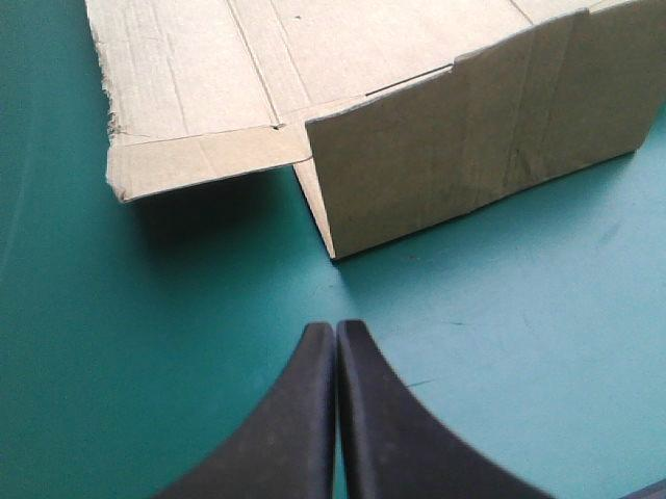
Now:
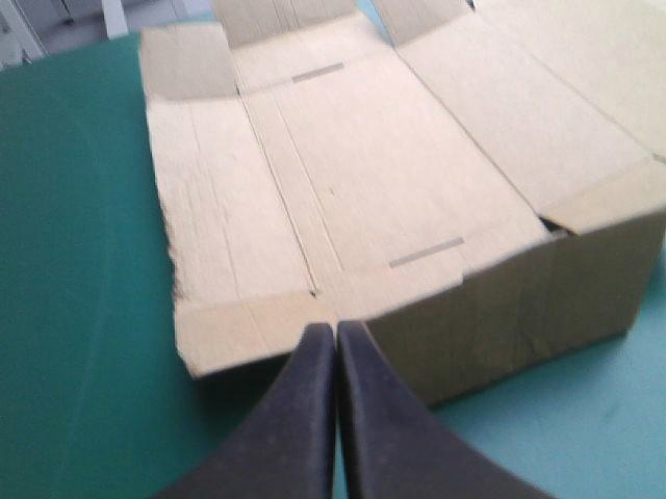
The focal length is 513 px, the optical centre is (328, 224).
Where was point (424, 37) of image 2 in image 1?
out of view
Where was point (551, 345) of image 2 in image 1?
[546, 166]
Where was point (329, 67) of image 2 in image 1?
out of view
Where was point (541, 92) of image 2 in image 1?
out of view
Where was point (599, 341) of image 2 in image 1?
[601, 161]
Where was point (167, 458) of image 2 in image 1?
[116, 302]
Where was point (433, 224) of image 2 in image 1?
[416, 46]
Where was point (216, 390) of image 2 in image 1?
[170, 232]
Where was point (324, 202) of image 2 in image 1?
[288, 28]
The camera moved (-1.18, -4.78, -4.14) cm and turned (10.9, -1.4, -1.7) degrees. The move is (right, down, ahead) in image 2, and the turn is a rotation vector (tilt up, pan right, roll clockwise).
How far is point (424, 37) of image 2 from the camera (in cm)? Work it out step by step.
Same point in image 1: out of view, so can't triangulate
Depth by eye ≈ 57.5 cm
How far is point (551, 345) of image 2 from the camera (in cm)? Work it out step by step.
Same point in image 1: (546, 166)
Lens distortion: small
Without the rotation = (546, 166) rotated by (-10.9, 1.4, 1.7) degrees = (561, 271)
Parallax in y = 271 − 345 = -74 px
Pixels from centre = 271 − 224 = 47 px
Depth = (focal length × move down − pixels from centre × move ahead) ÷ parallax = (513 × (-4.78) − 47 × (-4.14)) ÷ (-74) = (-2452.14 − (-194.58)) ÷ (-74) = -2257.56 ÷ (-74) = 30.5 cm
